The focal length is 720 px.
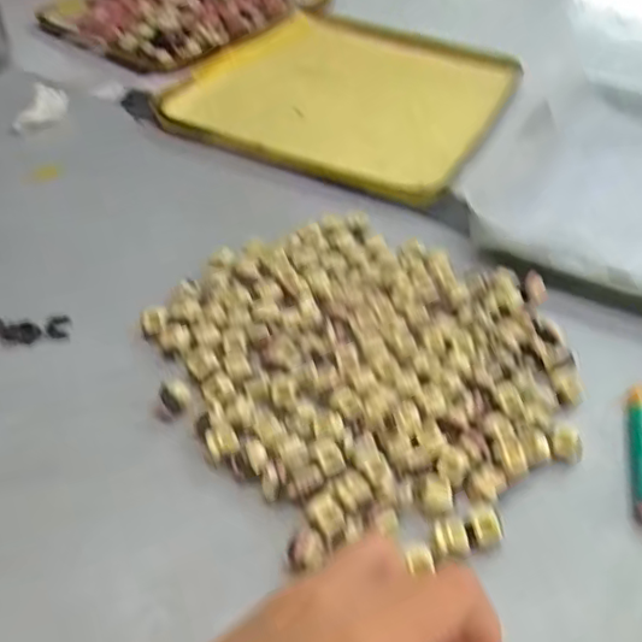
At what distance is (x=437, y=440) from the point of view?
1.111ft

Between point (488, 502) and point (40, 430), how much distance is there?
0.218 metres

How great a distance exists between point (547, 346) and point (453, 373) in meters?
0.059

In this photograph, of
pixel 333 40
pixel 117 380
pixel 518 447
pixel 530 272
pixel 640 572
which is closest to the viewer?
pixel 640 572

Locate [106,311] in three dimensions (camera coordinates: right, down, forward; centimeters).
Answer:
(-12.2, -0.5, 41.1)

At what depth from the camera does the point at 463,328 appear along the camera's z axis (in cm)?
39.4

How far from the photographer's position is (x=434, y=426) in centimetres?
34.4

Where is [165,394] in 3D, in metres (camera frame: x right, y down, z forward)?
(-0.077, 0.036, 0.356)

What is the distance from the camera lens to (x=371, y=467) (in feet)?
1.076

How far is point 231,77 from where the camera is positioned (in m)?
0.602

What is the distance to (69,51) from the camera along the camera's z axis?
651 mm

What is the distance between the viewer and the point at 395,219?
48.7 centimetres

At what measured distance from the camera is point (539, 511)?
0.323 metres

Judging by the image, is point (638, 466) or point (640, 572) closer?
point (640, 572)

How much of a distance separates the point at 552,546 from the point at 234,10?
22.49 inches

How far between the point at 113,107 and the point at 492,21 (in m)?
0.693

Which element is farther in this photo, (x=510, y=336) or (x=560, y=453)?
(x=510, y=336)

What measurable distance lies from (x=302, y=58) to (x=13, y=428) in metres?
0.420

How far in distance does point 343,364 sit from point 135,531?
5.09 inches

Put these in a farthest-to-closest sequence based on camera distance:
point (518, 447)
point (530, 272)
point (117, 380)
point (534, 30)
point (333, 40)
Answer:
point (534, 30), point (333, 40), point (530, 272), point (117, 380), point (518, 447)

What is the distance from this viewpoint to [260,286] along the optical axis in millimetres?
417

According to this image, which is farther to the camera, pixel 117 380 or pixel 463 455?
pixel 117 380

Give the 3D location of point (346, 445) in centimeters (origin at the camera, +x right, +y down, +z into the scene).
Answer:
(1.2, 5.8, 33.7)
